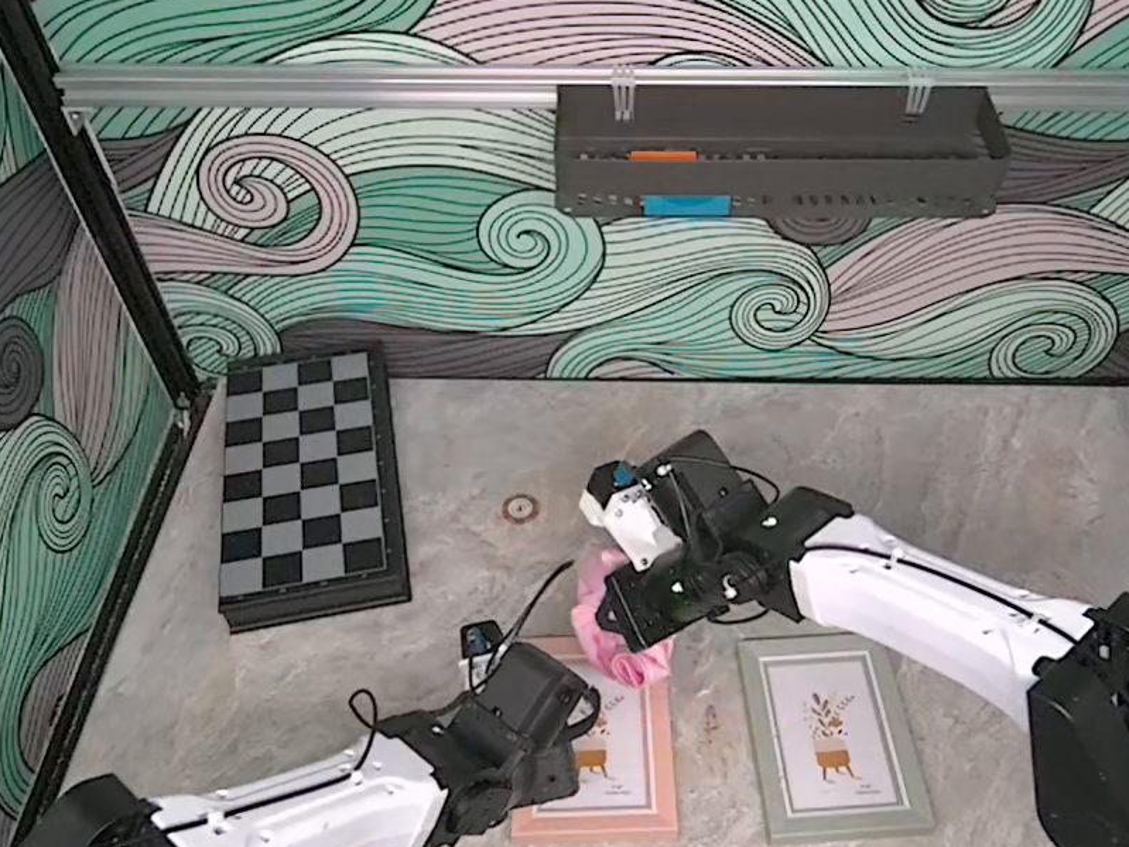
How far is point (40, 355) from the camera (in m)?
0.99
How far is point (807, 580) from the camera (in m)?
0.64
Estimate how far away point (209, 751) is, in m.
0.94
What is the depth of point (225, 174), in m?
1.07
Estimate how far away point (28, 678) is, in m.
0.97
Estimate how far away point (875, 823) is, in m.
0.89
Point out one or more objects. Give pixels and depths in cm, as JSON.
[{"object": "black white chessboard", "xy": [311, 511], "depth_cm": 106.7}]
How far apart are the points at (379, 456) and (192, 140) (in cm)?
36.6
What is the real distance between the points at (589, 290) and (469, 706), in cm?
60.6
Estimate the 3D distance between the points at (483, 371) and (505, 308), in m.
0.11
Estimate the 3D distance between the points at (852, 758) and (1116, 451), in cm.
52.8
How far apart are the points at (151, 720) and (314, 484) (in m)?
0.28
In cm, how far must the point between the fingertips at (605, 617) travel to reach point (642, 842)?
19.4
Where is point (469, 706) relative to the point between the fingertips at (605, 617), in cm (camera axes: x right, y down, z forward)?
-8.9, 3.3, -19.8
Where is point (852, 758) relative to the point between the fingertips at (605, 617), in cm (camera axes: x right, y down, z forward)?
22.1, 12.9, 1.7
